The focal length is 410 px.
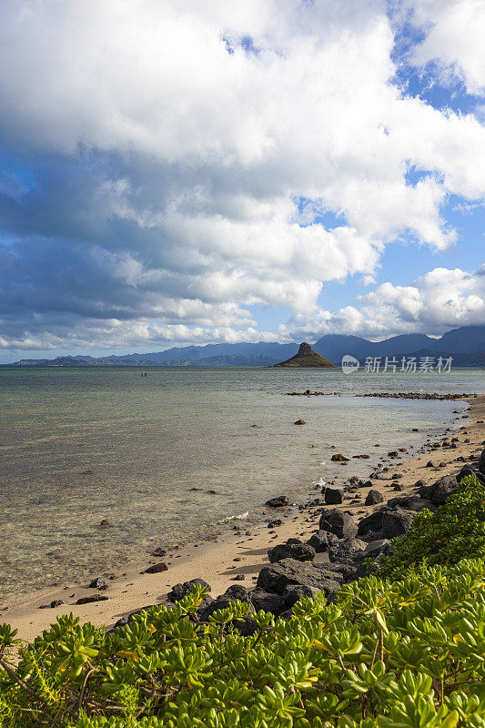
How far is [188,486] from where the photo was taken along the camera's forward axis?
15.4 meters

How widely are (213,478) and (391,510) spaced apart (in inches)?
336

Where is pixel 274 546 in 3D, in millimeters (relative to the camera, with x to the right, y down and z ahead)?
(764, 4376, 9727)

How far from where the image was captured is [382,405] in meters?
49.6

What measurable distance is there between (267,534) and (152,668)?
9.04 metres

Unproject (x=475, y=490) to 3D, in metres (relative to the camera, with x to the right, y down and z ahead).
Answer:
(3.44, 1.88, 5.99)

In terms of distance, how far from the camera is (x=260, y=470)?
17.8m

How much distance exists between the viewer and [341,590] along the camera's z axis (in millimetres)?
3346

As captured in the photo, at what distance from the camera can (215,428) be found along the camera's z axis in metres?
29.8

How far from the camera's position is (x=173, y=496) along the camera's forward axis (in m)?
14.2

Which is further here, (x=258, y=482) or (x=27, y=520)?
(x=258, y=482)

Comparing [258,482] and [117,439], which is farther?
[117,439]

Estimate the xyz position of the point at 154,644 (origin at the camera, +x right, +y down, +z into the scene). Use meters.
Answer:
(-0.57, 1.81, 2.62)

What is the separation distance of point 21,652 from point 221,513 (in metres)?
10.4

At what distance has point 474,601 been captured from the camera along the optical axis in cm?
241

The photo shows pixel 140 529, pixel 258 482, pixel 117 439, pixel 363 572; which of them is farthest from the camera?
pixel 117 439

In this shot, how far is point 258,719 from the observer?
172 centimetres

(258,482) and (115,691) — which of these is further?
(258,482)

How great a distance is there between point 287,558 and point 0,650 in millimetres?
5913

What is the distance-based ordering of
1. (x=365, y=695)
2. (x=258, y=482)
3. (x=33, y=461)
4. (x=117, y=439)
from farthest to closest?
(x=117, y=439) → (x=33, y=461) → (x=258, y=482) → (x=365, y=695)

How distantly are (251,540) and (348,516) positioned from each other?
2.52 m

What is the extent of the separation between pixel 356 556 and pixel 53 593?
5.96m

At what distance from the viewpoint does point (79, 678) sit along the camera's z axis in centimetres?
244
